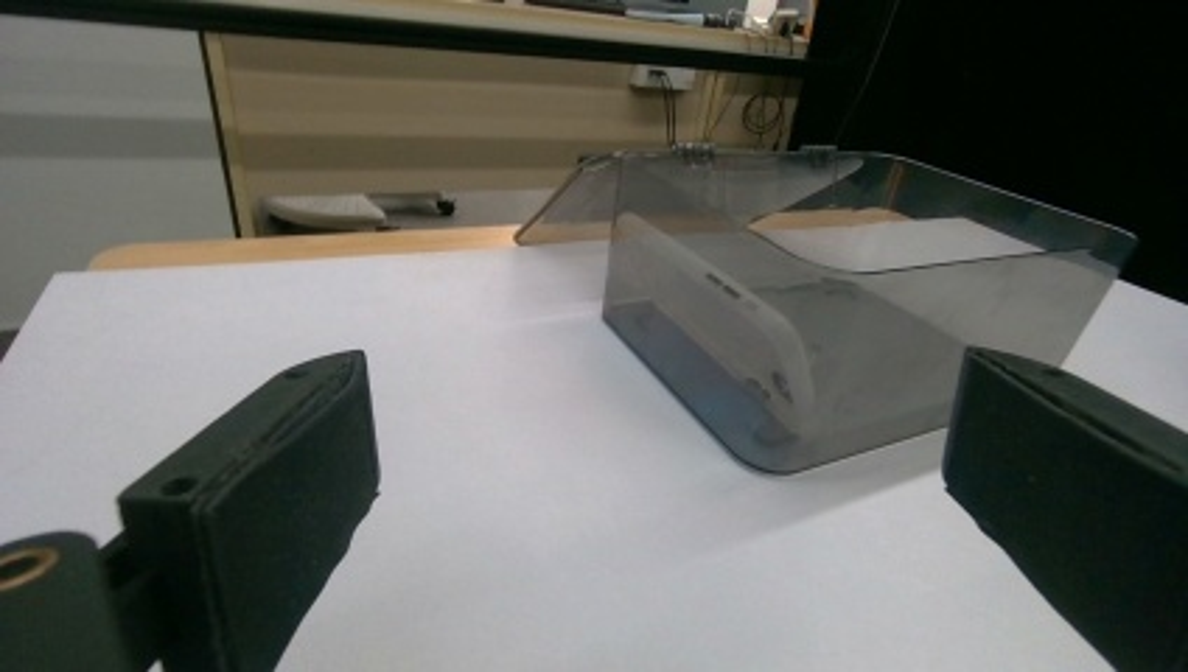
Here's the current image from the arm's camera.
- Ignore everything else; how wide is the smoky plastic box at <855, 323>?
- Approximately 26.1 cm.
